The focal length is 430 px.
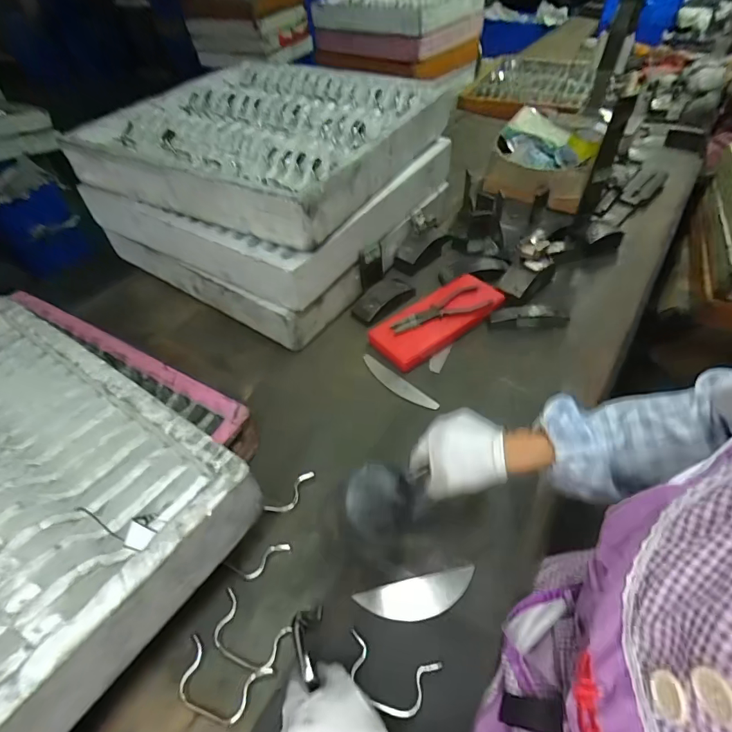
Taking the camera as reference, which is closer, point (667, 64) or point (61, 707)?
point (61, 707)

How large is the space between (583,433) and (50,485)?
53.2 cm

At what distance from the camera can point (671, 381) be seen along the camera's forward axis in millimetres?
1434

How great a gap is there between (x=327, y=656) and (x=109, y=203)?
2.791 ft

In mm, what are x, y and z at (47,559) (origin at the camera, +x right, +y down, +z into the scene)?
(-265, 161, 357)

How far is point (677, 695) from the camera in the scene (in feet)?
0.606

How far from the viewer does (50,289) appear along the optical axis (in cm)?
191.8

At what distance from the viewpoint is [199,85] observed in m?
0.949

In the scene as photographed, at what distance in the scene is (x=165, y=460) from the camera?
0.454 metres

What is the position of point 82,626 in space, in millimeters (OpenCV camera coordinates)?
(-211, 194, 319)

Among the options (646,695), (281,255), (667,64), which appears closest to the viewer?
(646,695)

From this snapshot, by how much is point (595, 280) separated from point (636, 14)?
3.297ft

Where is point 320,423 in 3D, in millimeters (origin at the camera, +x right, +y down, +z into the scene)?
(-69, 87, 651)

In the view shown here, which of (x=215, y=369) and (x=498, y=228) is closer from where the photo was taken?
(x=215, y=369)

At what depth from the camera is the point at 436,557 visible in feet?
1.684

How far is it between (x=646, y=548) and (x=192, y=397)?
53.5 centimetres

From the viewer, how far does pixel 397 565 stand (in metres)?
0.504

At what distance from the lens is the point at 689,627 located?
191 millimetres

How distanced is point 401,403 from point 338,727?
0.415 meters

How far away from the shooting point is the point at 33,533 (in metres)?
0.374

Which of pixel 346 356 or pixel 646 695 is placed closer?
pixel 646 695

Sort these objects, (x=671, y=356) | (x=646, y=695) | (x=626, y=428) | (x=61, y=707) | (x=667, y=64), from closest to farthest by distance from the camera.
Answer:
(x=646, y=695)
(x=61, y=707)
(x=626, y=428)
(x=671, y=356)
(x=667, y=64)

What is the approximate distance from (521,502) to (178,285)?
745 mm
